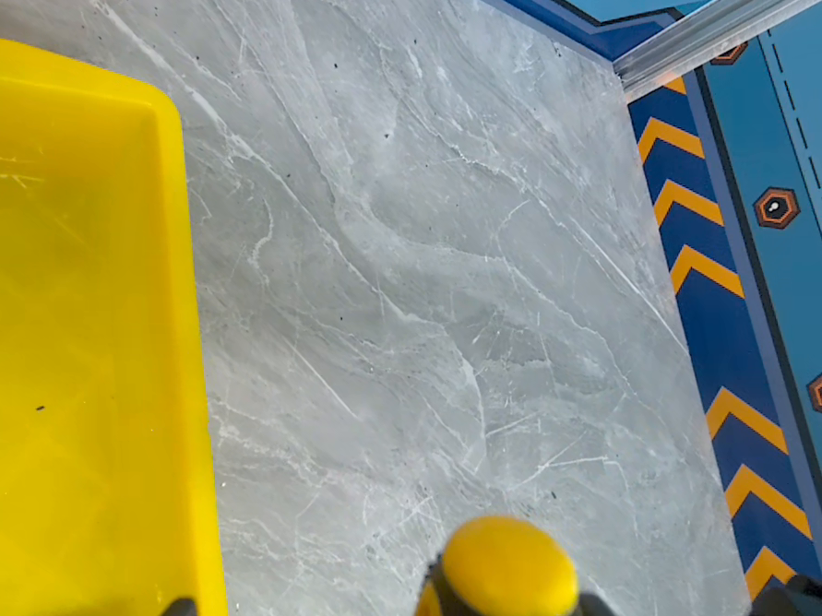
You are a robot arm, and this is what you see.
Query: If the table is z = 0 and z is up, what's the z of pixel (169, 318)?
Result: 7.4 centimeters.
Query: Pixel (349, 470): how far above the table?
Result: 0.0 centimeters.
